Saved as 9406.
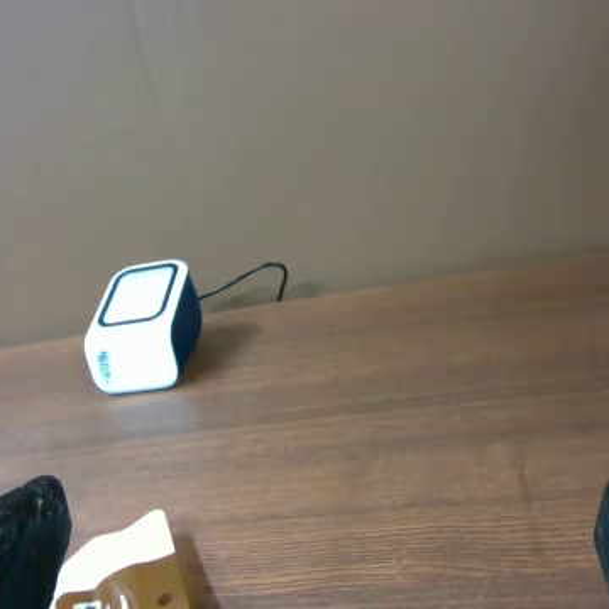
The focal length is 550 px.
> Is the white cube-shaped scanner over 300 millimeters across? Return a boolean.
False
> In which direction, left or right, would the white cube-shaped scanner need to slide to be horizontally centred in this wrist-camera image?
right
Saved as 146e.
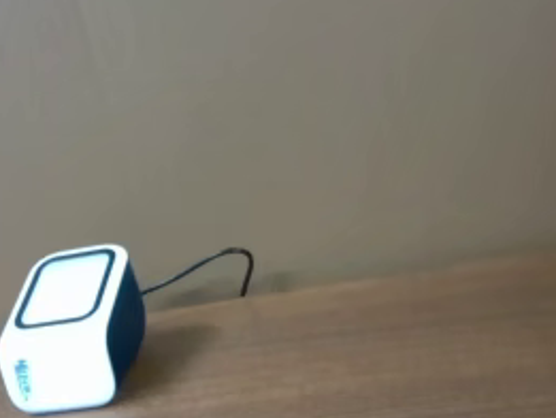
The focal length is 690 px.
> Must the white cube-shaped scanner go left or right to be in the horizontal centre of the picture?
right
